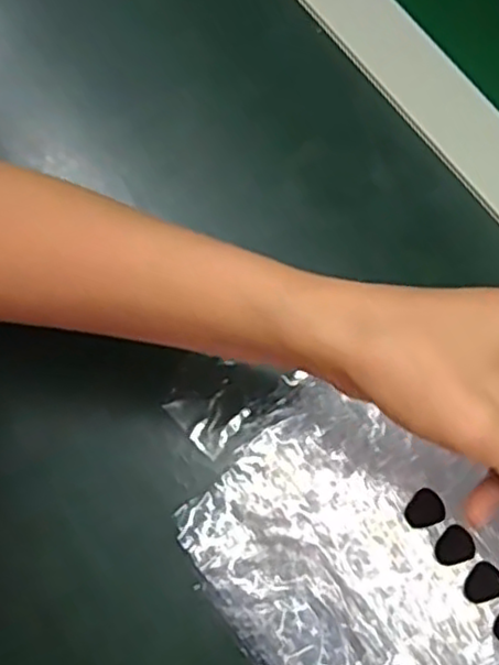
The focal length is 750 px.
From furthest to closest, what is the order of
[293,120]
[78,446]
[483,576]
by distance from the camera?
[293,120] > [78,446] > [483,576]

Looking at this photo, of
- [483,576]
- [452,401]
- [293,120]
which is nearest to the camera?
[452,401]

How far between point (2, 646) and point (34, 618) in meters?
0.015

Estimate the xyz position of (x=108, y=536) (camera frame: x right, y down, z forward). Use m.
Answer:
(-0.059, 0.089, 0.337)

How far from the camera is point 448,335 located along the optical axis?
215 mm

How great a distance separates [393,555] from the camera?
0.315 m

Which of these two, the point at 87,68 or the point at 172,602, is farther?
the point at 87,68

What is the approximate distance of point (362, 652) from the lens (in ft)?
1.009

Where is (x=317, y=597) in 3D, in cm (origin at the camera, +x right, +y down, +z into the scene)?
(3.0, 11.4, 31.8)

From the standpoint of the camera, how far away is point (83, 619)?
0.328 m

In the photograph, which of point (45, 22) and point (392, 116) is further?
point (45, 22)

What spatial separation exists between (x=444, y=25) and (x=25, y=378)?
0.624 m

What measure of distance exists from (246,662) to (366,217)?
216 millimetres

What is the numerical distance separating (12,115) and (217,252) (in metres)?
0.213

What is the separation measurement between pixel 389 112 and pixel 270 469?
0.618ft

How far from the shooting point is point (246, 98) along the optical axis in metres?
0.401

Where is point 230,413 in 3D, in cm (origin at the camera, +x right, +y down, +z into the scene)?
(-0.7, 3.8, 34.9)

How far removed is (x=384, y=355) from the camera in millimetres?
218

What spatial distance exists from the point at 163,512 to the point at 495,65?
0.684 meters

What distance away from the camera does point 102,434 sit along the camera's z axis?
1.162 ft

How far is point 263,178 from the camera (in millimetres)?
392

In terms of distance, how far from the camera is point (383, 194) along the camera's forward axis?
37.8 cm
